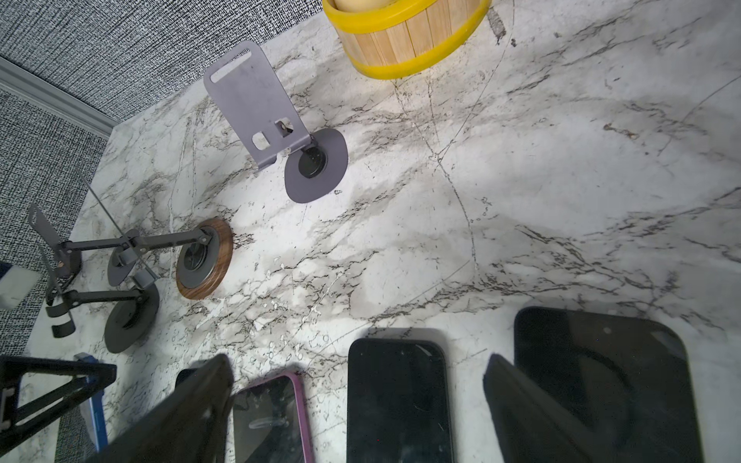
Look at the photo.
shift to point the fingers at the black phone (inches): 1 to the right / 4 down
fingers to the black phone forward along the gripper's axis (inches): 2
